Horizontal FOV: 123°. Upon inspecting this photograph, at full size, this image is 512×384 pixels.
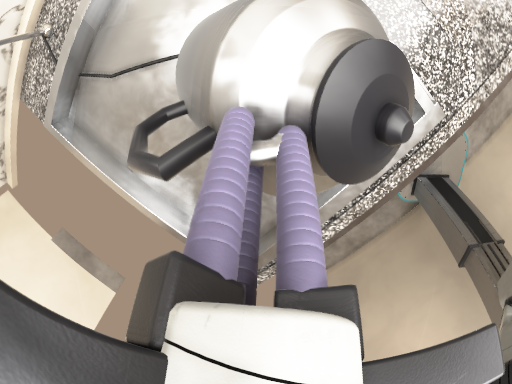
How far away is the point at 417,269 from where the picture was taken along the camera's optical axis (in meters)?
1.235

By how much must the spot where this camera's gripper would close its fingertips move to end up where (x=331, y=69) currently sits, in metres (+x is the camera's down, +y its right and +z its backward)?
(-0.028, 0.035, 0.033)

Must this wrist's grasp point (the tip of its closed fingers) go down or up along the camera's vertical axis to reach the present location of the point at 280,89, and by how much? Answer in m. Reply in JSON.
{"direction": "up", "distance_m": 0.024}

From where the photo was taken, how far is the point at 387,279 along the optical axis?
139.9 cm

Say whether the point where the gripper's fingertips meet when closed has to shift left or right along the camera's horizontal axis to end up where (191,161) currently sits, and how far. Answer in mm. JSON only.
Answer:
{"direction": "left", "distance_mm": 42}

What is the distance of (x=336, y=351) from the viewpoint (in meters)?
0.038

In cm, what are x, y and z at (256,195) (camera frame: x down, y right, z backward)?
(0.2, 0.0, -11.8)

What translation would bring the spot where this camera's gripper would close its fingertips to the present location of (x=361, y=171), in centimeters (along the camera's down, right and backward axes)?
(2.0, 6.8, -1.0)

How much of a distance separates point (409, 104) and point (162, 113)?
0.713 ft

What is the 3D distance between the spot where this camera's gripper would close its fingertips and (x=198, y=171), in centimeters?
50.5

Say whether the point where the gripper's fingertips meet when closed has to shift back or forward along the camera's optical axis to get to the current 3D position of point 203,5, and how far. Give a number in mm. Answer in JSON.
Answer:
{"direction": "forward", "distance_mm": 260}

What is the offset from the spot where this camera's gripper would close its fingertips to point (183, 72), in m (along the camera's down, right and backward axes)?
(-0.079, -0.071, -0.060)

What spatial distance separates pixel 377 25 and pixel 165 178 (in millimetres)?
186

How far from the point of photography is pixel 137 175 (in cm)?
65.5

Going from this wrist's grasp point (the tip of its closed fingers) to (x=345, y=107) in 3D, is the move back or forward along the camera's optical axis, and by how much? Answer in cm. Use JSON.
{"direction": "back", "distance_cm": 2.4}

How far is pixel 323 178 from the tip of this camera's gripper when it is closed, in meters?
0.067

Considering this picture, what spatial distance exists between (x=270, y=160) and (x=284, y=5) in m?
0.094

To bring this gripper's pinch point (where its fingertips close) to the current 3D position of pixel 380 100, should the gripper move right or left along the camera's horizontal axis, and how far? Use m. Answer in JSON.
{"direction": "right", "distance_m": 0.068}

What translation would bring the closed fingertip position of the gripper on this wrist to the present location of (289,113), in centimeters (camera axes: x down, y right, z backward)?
(-1.2, 1.6, 0.7)

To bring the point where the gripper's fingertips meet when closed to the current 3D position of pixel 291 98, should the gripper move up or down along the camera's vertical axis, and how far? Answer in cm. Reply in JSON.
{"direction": "up", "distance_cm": 1.9}
